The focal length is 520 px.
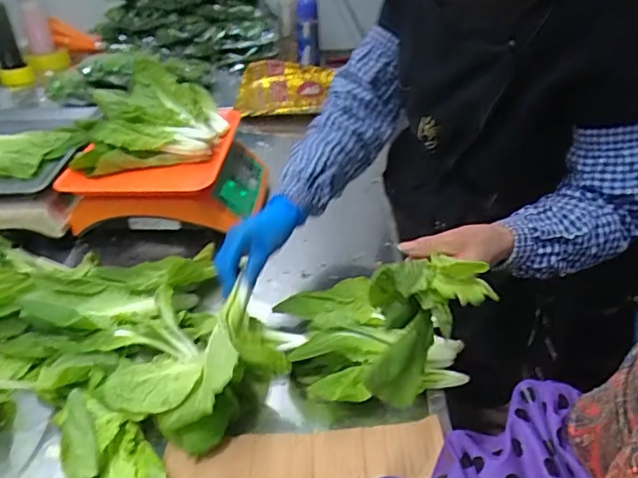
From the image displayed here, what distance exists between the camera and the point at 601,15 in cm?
56.8

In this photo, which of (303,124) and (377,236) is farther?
(303,124)

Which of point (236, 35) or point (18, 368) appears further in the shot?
point (236, 35)

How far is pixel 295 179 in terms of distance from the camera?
67.3 centimetres

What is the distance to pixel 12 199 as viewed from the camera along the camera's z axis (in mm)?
757

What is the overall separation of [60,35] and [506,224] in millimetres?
1324

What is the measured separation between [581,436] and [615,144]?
0.350m

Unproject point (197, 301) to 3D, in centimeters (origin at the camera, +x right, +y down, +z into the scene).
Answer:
(-16.5, 8.4, 69.9)

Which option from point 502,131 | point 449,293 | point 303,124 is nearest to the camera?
point 449,293

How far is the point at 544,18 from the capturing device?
0.524 m

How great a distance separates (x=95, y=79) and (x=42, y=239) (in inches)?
21.76

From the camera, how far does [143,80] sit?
82.6cm

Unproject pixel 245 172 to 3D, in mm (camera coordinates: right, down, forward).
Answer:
(-124, -111, 869)

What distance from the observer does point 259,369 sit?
550 mm

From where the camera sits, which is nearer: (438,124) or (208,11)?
(438,124)

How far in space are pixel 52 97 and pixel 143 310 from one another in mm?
848

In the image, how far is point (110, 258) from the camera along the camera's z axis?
80.1 cm

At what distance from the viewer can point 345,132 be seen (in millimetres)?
718

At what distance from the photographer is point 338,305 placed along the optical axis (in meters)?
0.659

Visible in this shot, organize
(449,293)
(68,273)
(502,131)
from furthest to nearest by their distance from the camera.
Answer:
(68,273)
(502,131)
(449,293)

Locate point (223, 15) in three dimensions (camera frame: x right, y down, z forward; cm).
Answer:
(-24.1, -56.5, 130.4)

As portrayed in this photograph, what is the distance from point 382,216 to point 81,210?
0.468 meters

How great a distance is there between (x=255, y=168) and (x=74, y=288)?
369 millimetres
